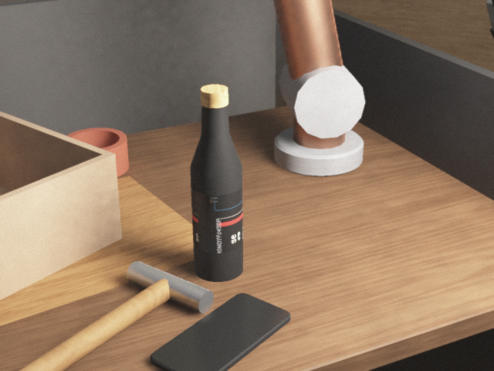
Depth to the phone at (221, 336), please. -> 87.0 centimeters
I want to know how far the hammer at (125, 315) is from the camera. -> 88.2 centimeters
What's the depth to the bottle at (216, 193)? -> 93.2 centimeters
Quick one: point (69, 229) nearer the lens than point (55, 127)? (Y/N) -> Y
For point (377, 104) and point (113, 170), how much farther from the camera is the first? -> 35.7 centimeters
